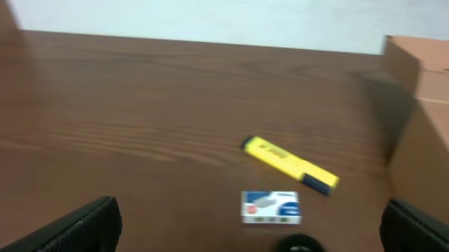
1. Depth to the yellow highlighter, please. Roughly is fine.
Somewhere near 12in.
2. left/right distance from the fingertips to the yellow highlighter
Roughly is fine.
I'd say 2in right.
